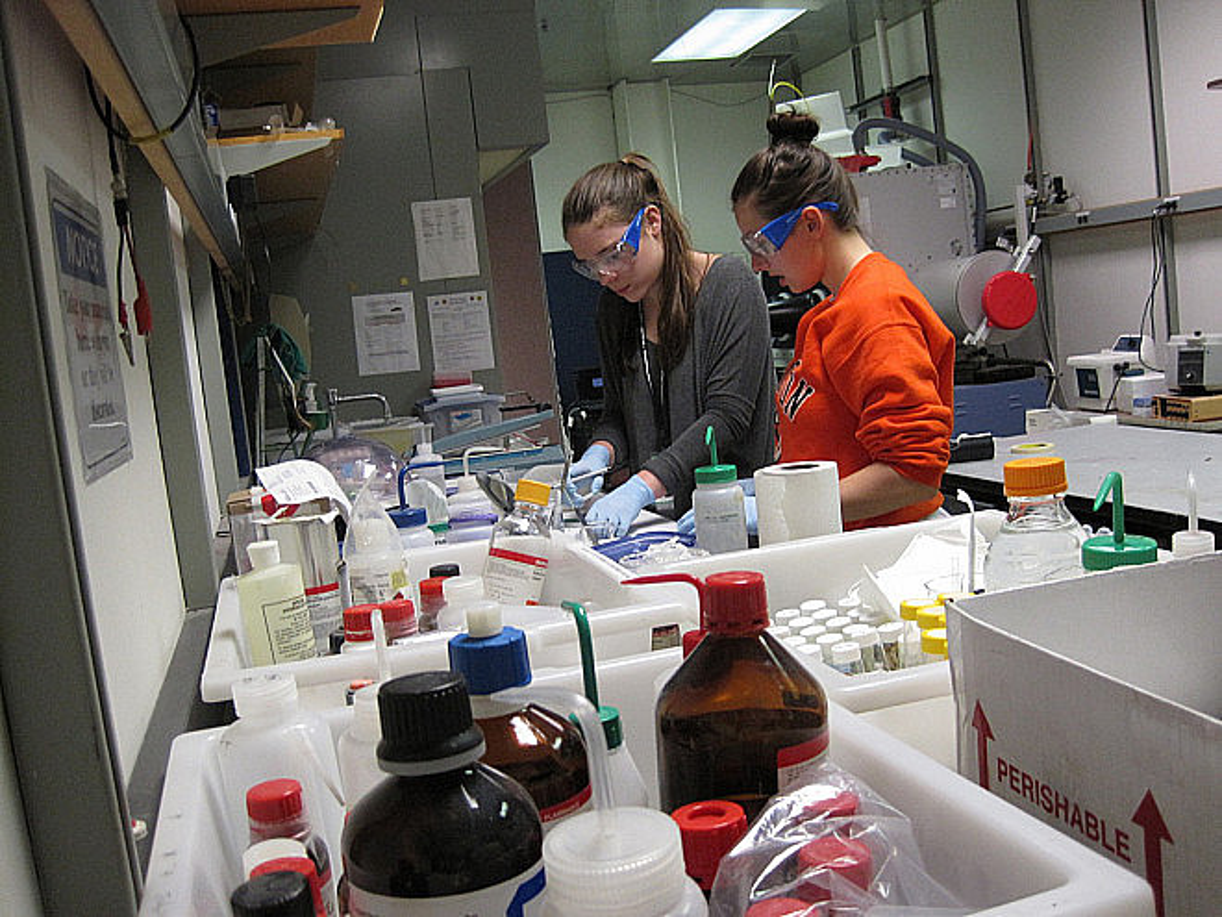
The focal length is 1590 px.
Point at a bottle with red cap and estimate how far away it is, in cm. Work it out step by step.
Pixel: (735, 704)
Edge pixels: (734, 573), (748, 817)
Apparent size = √((748 − 734)² + (817 − 573)²) = 244 px
True size ≈ 19.8 cm
Depth = focal length × true size ÷ apparent size = 1590 × 19.8 ÷ 244 = 129.0 cm
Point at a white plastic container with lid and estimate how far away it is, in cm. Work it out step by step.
Pixel: (276, 756)
Edge pixels: (256, 675), (332, 849)
Apparent size = √((332 − 256)² + (849 − 675)²) = 190 px
True size ≈ 17.5 cm
Depth = focal length × true size ÷ apparent size = 1590 × 17.5 ÷ 190 = 146.4 cm
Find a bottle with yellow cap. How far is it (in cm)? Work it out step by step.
Pixel: (1035, 528)
Edge pixels: (1026, 584), (1045, 456)
Apparent size = √((1045 − 1026)² + (584 − 456)²) = 129 px
True size ≈ 14.4 cm
Depth = focal length × true size ÷ apparent size = 1590 × 14.4 ÷ 129 = 177.5 cm
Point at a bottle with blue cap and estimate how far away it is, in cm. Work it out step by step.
Pixel: (519, 725)
Edge pixels: (467, 608), (571, 814)
Apparent size = √((571 − 467)² + (814 − 608)²) = 231 px
True size ≈ 17.6 cm
Depth = focal length × true size ÷ apparent size = 1590 × 17.6 ÷ 231 = 121.1 cm
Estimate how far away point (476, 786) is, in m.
1.090
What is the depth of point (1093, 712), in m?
1.223
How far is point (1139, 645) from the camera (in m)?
1.386
